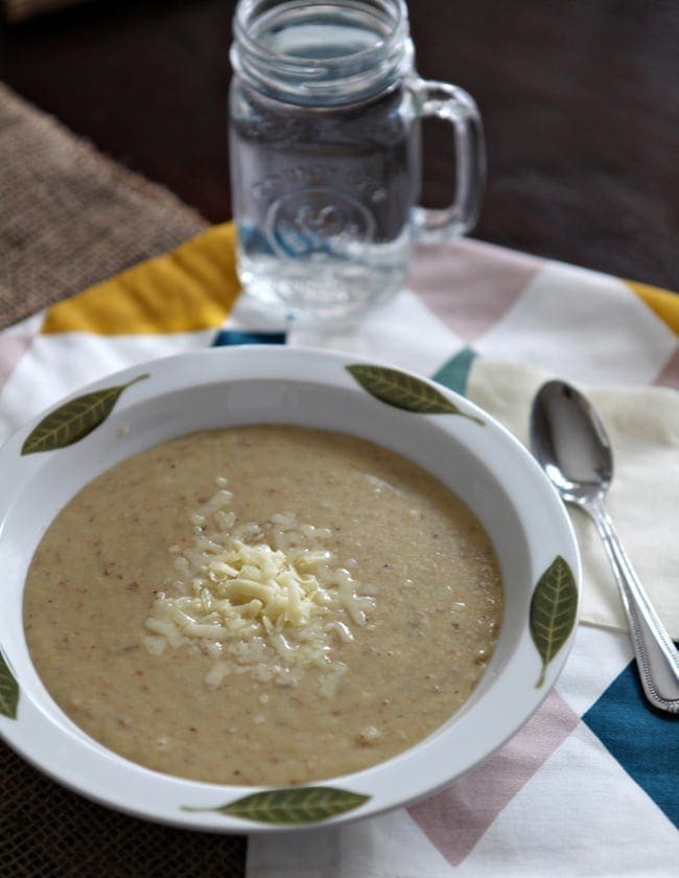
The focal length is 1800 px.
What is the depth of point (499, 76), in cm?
100.7
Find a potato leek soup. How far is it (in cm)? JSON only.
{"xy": [262, 605], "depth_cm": 65.3}
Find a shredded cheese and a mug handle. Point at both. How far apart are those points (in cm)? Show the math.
Shredded cheese: pixel (257, 598), depth ≈ 65.3 cm
Mug handle: pixel (466, 161), depth ≈ 84.1 cm
Gap in the image plane ≈ 20.7 cm
Depth gap = 84.1 − 65.3 = 18.8 cm
Straight-line distance = √(gap in the image plane² + depth gap²) = √(20.7² + 18.8²) = 28.0 cm
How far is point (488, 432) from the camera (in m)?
0.71
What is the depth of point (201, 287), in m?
0.87
